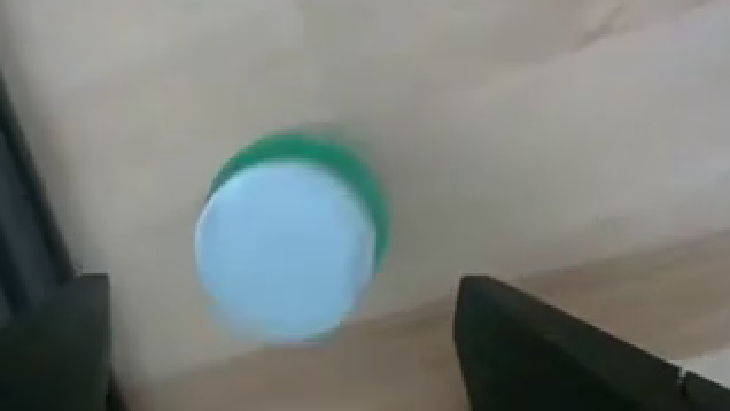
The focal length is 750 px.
- Estimate depth: the spot at pixel (159, 177). [mm]
- 201 mm
- Taking 80 mm as the threshold, is the spot at pixel (88, 230) beyond it from the camera? Answer yes or no.
- Yes
- What is the distance between the spot at pixel (611, 166) and the spot at pixel (159, 177), measured point to point? [mm]
- 119 mm
- what's the real distance the spot at pixel (161, 304) to the spot at pixel (88, 230)
[mm]
- 30 mm
